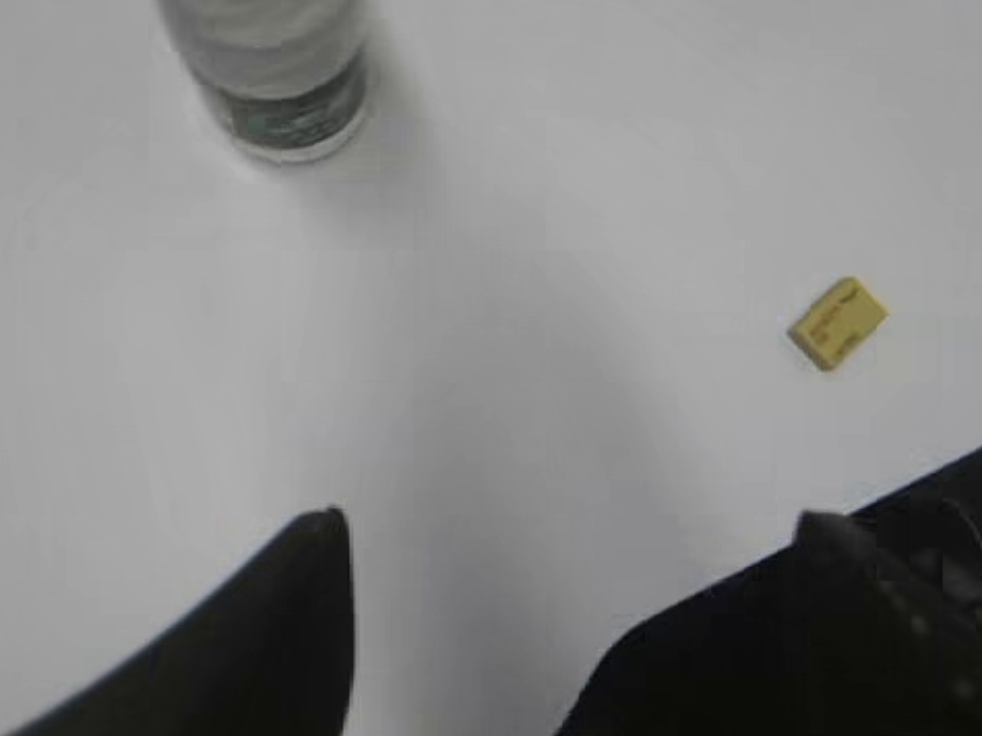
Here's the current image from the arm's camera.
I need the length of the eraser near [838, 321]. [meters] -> 0.034
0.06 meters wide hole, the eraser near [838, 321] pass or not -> yes
